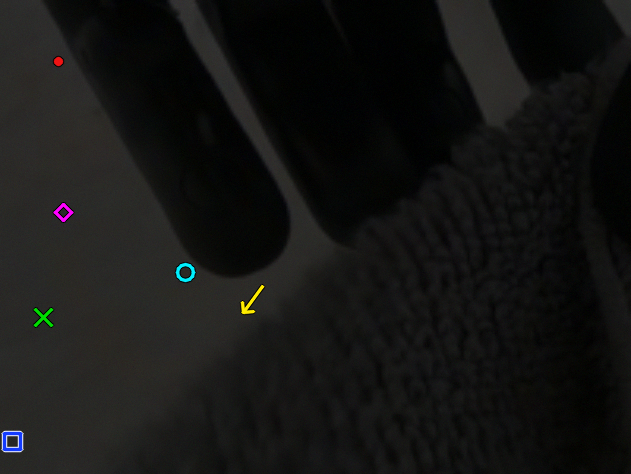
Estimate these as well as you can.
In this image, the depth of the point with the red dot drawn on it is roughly 26.7 in.
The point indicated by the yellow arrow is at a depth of 22.9 in.
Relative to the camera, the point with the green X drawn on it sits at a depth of 23.9 in.
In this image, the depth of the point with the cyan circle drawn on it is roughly 23.6 in.
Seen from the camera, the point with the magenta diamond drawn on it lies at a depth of 24.9 in.
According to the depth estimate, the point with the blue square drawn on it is 22.8 in from the camera.
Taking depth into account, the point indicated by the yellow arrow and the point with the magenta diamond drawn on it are 5.9 in apart.
